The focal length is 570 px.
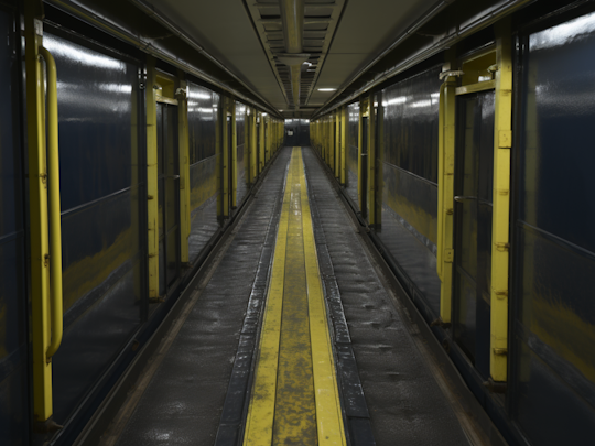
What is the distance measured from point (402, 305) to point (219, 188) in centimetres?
521

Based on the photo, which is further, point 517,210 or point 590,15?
point 517,210

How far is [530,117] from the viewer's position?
3321mm

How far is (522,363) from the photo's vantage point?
3.55 m

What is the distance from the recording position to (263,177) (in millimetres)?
22637

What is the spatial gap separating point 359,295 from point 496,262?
3.70 m

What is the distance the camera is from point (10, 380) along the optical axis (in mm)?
2771

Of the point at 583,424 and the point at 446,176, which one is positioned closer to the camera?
the point at 583,424

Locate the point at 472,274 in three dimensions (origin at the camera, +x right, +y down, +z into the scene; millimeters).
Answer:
(1450, 430, 4795)

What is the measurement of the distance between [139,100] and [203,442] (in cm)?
300

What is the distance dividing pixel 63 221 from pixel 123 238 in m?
1.40

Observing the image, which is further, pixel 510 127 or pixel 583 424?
pixel 510 127

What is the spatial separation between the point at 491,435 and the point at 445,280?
1636 mm

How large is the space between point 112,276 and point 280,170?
73.0 feet

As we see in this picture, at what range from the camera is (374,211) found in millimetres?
10424

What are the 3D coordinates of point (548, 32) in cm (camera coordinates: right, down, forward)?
(133, -101, 306)

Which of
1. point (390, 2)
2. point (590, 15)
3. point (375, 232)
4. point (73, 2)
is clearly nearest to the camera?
point (590, 15)

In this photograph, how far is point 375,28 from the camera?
5.47m

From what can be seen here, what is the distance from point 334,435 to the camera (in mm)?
3913

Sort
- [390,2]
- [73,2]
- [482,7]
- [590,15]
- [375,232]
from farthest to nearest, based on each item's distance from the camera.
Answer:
[375,232], [390,2], [482,7], [73,2], [590,15]

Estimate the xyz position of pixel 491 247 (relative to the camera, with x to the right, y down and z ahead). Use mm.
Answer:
(1302, 162, 3871)

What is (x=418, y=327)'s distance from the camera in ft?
20.2

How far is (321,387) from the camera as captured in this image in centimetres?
465
